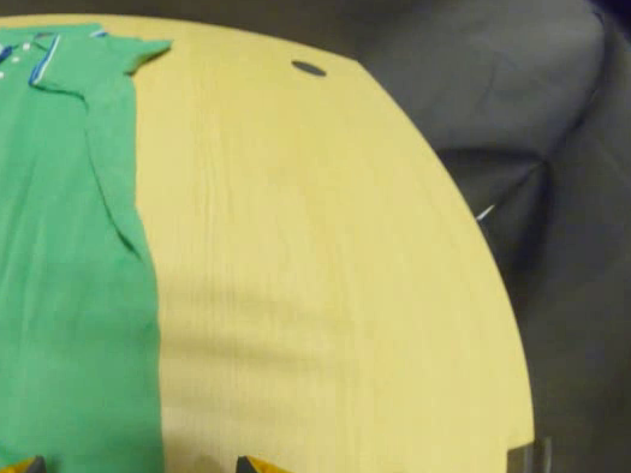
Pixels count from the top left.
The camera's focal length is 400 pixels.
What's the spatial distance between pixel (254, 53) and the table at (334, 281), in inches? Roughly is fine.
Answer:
about 18 inches
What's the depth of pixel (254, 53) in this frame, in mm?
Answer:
about 524 millimetres
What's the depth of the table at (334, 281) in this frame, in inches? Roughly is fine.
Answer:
about 10 inches
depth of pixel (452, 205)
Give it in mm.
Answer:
about 426 millimetres
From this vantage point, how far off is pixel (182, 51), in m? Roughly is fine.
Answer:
about 0.44 metres
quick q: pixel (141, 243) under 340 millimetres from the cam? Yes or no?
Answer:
yes
